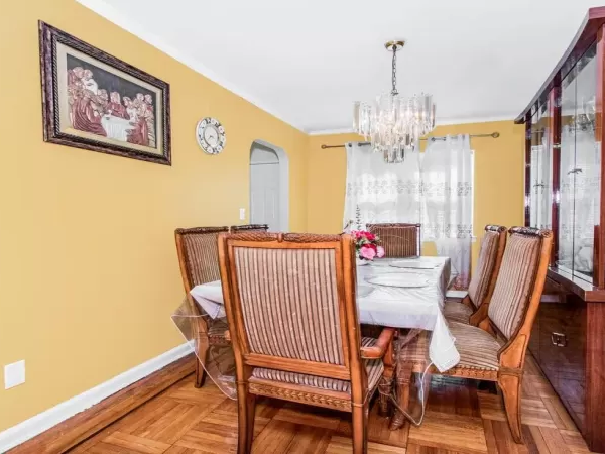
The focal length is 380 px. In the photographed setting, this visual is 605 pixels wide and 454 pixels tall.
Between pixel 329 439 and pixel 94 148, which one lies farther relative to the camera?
pixel 94 148

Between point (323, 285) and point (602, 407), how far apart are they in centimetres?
143

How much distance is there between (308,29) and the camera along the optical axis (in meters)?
2.41

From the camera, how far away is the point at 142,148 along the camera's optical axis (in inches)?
94.5

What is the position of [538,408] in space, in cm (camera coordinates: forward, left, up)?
(204, -127, -97)

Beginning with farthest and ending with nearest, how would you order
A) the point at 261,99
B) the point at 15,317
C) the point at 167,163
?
1. the point at 261,99
2. the point at 167,163
3. the point at 15,317

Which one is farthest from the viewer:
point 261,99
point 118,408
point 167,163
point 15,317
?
point 261,99

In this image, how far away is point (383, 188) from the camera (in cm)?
485

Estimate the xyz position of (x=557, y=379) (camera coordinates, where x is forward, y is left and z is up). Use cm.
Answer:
(211, -141, -85)

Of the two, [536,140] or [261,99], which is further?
[261,99]

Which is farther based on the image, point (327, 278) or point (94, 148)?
point (94, 148)

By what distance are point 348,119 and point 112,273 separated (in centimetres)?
331

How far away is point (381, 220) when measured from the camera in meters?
4.86

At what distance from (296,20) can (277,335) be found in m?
1.90

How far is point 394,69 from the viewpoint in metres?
2.85

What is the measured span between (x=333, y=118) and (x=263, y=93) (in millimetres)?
1175

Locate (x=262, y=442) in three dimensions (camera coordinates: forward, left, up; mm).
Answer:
(1732, 183, -988)

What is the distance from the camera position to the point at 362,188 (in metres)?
4.94

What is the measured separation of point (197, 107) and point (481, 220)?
3534mm

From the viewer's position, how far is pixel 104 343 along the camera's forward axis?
2.18m

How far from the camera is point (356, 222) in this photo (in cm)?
475

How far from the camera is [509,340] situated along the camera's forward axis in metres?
1.64

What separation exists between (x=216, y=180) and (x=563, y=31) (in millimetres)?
2671
